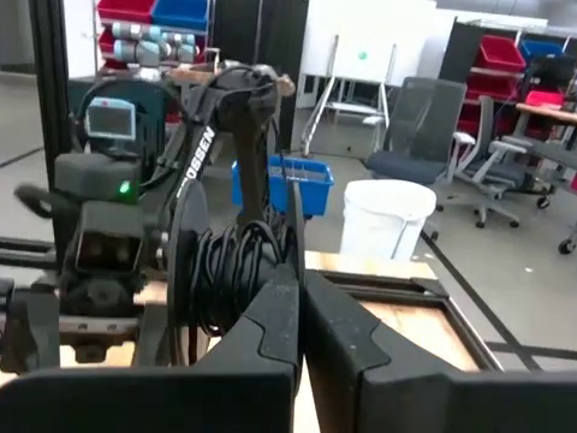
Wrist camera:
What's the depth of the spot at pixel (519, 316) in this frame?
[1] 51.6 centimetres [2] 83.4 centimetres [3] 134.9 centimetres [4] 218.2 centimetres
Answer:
4
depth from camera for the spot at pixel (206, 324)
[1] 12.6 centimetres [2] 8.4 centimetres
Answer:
1
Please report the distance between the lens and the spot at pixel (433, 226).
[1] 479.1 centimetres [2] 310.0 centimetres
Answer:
2
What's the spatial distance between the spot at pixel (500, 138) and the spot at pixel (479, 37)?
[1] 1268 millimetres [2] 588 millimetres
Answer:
1
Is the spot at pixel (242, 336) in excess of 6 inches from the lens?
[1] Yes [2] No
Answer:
2
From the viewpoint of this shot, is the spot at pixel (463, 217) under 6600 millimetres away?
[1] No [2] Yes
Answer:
2
